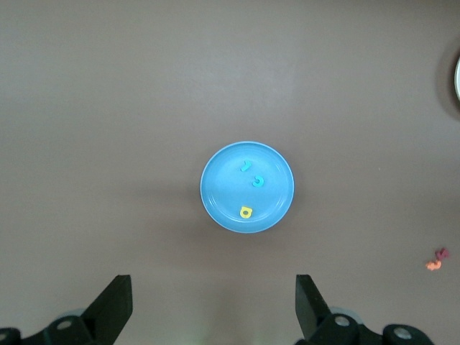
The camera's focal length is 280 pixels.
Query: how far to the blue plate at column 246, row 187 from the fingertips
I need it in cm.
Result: 44.6
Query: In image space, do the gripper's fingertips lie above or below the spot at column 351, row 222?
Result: below
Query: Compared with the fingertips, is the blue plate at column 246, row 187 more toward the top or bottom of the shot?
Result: top
